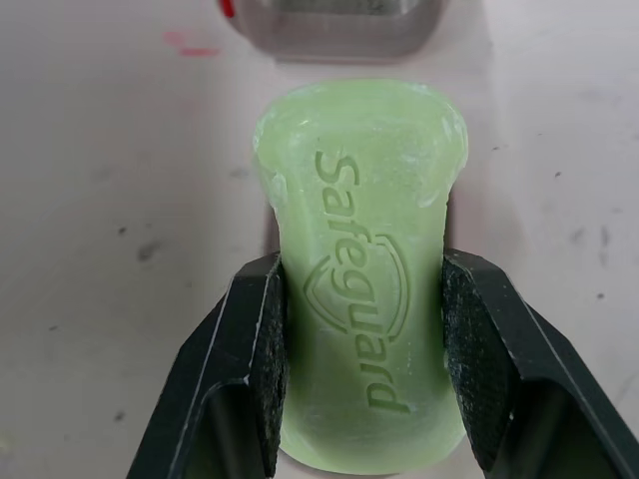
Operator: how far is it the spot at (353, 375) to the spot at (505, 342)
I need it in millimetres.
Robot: 34 mm
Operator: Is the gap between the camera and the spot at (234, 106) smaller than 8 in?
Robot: yes
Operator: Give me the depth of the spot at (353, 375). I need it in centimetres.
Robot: 8 cm
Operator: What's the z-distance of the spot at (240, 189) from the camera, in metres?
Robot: 0.13 m
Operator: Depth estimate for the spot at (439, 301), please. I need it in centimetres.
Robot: 9 cm
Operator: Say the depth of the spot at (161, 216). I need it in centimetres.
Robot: 13 cm
